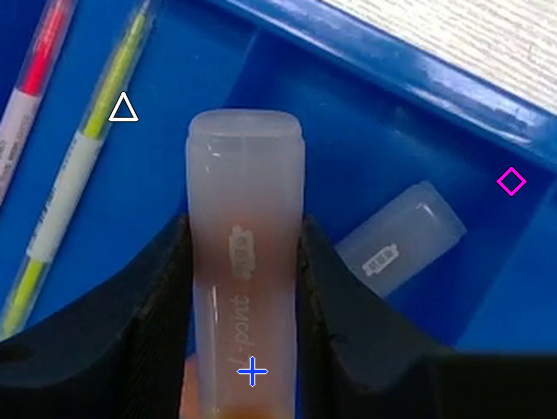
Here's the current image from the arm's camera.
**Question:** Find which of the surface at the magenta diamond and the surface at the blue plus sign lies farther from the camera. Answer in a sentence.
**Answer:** Of the two, the surface at the magenta diamond and the surface at the blue plus sign, the farther is the surface at the magenta diamond.

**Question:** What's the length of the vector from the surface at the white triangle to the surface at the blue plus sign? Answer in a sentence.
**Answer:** The 3D distance between the surface at the white triangle and the surface at the blue plus sign comes to 11.9 centimetres.

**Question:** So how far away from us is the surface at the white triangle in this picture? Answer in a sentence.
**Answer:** Along the camera's viewing axis, the surface at the white triangle is 23.4 centimetres out.

